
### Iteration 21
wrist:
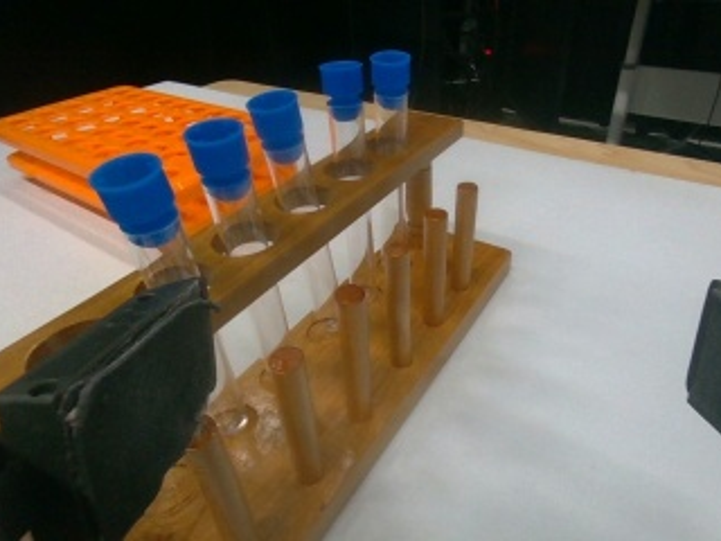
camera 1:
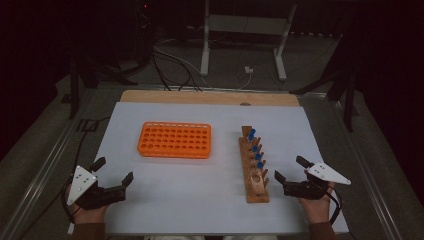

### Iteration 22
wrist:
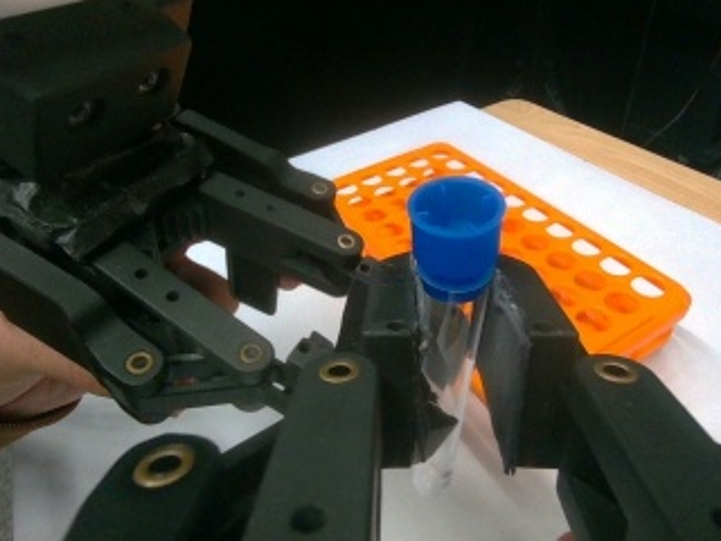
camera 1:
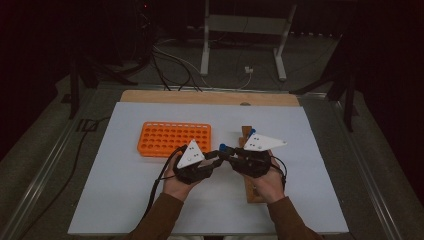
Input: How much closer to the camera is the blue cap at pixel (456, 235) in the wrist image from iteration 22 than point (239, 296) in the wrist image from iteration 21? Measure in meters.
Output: 0.078
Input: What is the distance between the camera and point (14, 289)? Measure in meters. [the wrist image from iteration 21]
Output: 0.306
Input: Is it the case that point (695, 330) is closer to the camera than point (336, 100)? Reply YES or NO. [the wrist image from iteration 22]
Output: YES
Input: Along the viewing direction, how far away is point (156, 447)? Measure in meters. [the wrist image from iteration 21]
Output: 0.072
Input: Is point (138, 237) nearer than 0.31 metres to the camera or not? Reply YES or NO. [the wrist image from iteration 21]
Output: YES
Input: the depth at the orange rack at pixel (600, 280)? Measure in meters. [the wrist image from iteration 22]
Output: 0.273
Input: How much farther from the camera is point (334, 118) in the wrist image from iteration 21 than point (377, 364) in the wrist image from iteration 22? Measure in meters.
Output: 0.118
